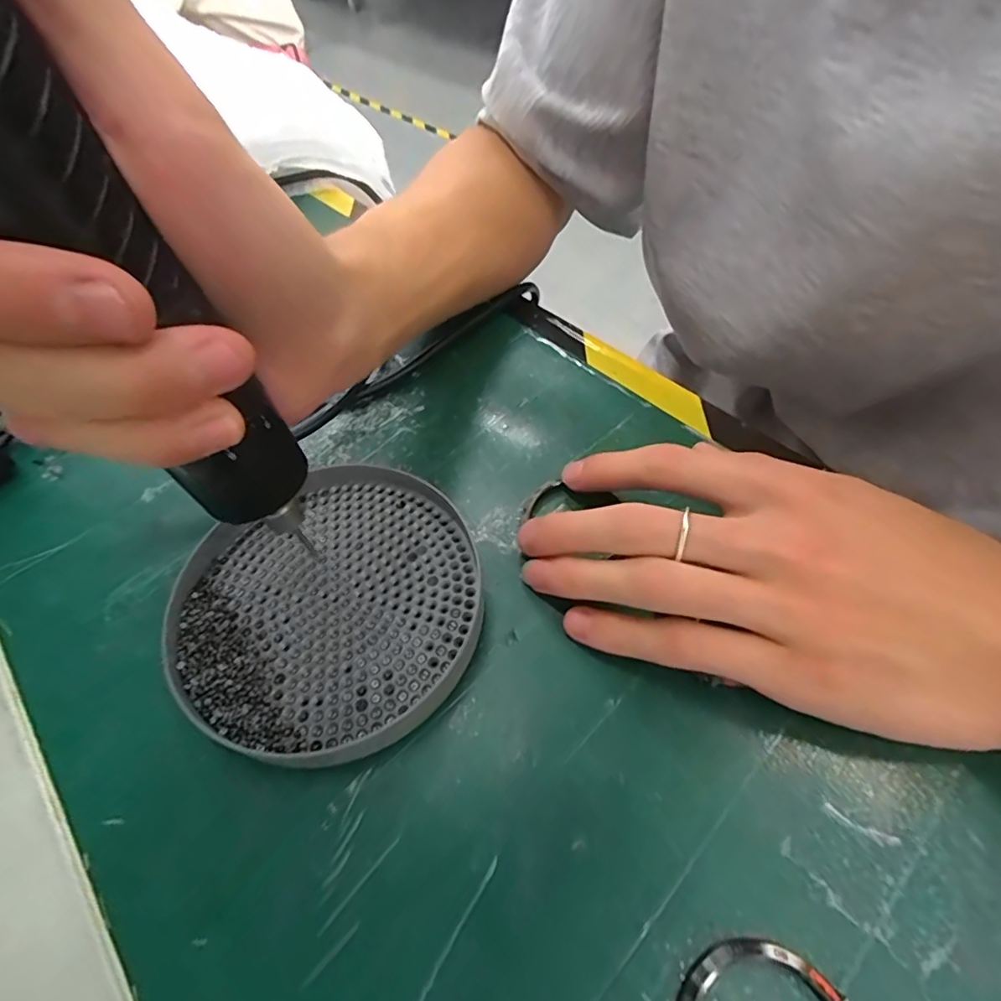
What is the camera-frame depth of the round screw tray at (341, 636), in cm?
20.6
